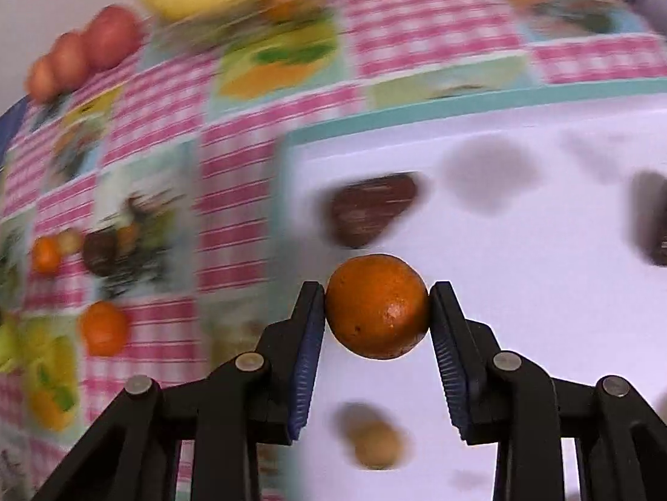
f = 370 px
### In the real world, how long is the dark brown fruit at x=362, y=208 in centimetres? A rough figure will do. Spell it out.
Four centimetres

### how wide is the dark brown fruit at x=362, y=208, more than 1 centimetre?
Yes

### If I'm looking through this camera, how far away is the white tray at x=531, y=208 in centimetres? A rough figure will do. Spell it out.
Nineteen centimetres

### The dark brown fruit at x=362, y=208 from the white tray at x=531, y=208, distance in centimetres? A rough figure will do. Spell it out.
Nine centimetres

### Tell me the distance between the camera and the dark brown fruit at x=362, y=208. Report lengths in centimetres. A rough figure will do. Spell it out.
Eighteen centimetres

